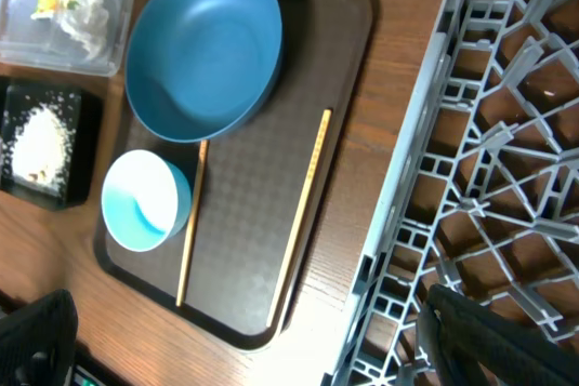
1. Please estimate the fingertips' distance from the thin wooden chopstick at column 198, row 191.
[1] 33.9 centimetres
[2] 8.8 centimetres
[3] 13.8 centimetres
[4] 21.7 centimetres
1
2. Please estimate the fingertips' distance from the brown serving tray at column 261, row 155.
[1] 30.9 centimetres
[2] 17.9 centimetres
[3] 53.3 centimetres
1
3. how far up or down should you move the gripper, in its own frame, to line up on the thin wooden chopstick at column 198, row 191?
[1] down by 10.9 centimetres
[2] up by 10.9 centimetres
1
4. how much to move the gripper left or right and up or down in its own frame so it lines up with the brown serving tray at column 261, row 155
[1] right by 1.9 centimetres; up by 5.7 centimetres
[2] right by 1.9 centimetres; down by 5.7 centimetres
2
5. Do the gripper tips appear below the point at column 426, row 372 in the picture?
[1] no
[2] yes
1
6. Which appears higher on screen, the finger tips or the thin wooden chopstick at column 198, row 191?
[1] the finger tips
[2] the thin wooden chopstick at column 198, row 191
2
